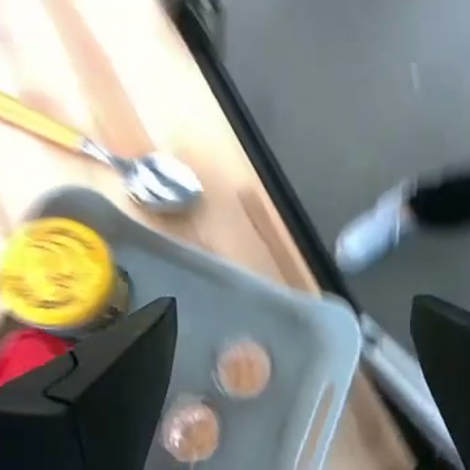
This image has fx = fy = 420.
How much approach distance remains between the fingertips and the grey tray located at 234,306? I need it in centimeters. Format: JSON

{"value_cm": 17.3}

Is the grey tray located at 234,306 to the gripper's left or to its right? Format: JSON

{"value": "left"}

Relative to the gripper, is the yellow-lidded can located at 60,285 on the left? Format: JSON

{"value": true}

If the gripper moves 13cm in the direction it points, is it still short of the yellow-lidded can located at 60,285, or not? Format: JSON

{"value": false}

